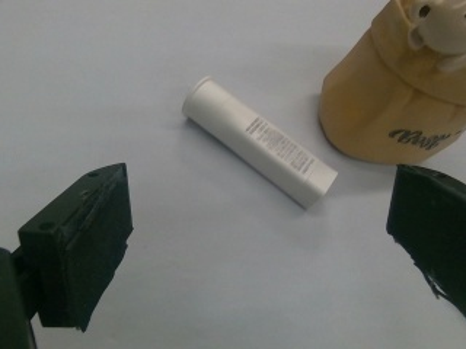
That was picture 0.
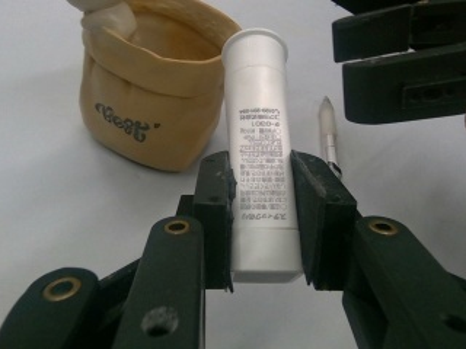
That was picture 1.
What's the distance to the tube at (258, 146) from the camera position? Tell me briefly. Estimated at 9.2 centimeters.
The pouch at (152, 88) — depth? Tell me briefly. Close to 14.5 centimeters.
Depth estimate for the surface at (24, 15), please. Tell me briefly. 26.7 centimeters, roughly.
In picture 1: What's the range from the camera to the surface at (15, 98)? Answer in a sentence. Its depth is about 20.4 centimeters.
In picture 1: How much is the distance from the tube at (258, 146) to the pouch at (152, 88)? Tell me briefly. ~7.6 centimeters
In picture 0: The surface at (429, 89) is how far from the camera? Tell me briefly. Looks like 15.1 centimeters.
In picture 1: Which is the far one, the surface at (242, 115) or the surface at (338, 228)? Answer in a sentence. It would be the surface at (242, 115).
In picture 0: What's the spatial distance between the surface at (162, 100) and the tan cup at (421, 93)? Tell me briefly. Estimated: 14.0 centimeters.
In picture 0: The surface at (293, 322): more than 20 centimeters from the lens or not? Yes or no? no
